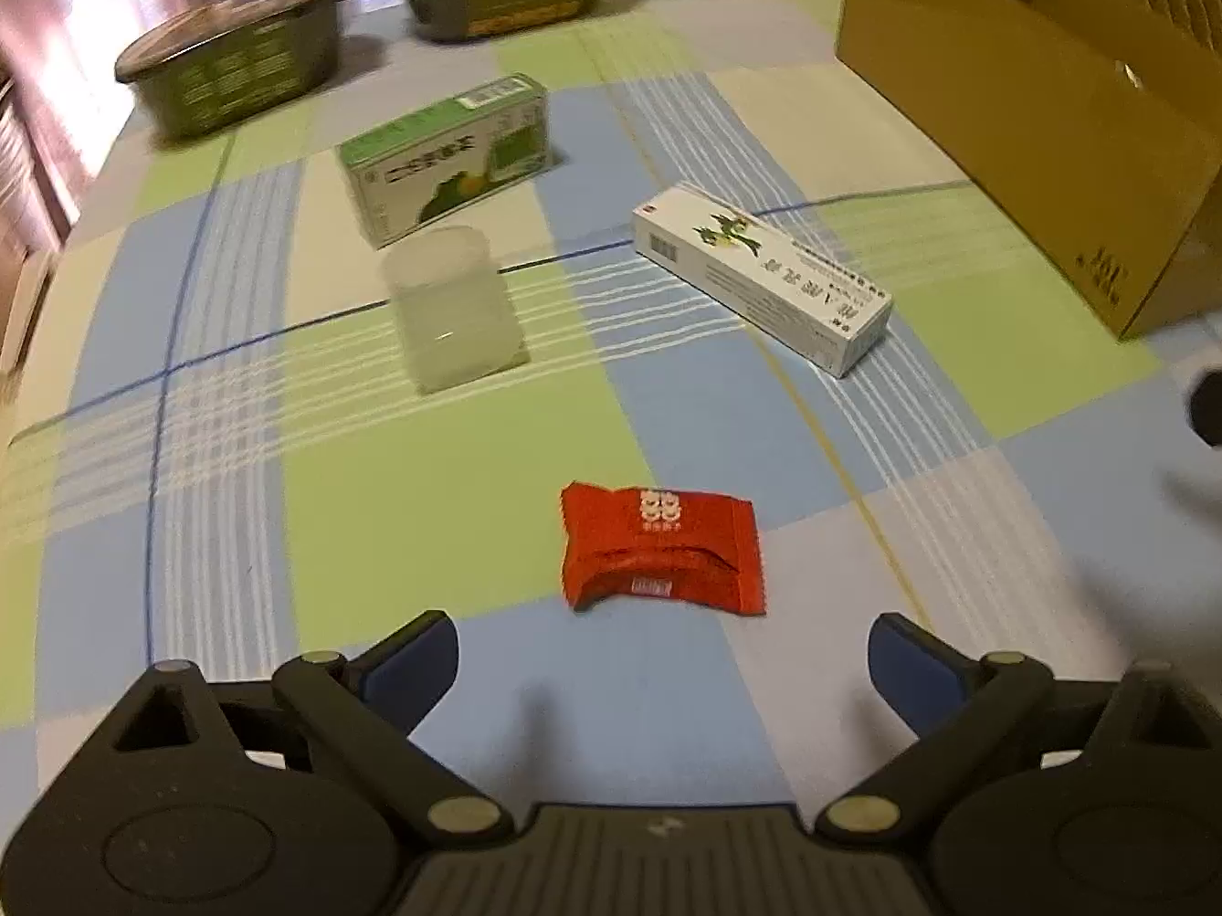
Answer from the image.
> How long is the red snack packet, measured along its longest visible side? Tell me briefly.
Roughly 6.9 centimetres at its longest.
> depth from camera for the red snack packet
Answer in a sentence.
Its depth is about 22.6 centimetres.
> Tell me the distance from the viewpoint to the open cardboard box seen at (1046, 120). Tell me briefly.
Close to 30.8 centimetres.
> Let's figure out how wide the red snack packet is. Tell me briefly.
3.9 centimetres
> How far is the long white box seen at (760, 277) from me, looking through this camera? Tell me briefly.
29.0 centimetres, roughly.
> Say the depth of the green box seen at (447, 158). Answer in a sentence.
The green box seen at (447, 158) sits about 32.2 centimetres away.
